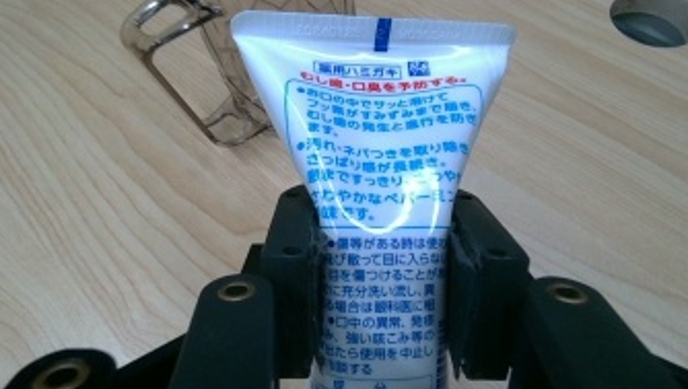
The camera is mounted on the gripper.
<question>Measure how far the surface at x=204, y=332 and the toothpaste tube seen at x=377, y=153 are from each other.</question>
<answer>46 mm</answer>
<question>Measure how far the surface at x=202, y=369 and the mug seen at x=235, y=79 are from each other.</question>
<answer>177 mm</answer>
<question>Measure how far the surface at x=101, y=136 and the surface at x=211, y=237 are from each other.</question>
<answer>99 mm</answer>
<question>Measure how far the surface at x=408, y=283 and the surface at x=367, y=180 are from each other.</question>
<answer>21 mm</answer>
<question>I'd like the distance from the camera to the toothpaste tube seen at x=377, y=153.</question>
<answer>88 mm</answer>
<question>Work out how far the mug seen at x=235, y=79 is from the camera's viewpoint.</question>
<answer>210 mm</answer>
